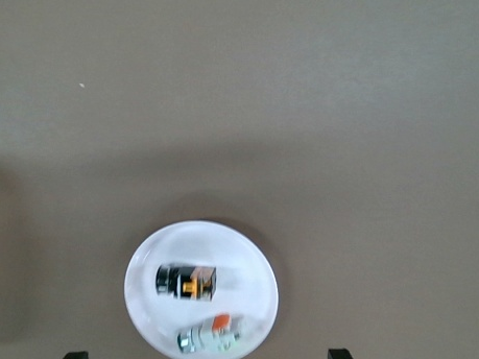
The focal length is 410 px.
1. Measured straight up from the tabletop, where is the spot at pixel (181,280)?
35mm
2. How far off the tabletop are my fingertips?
309mm
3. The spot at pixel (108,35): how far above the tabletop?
0mm
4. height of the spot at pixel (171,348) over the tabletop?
16mm
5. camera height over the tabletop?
453mm
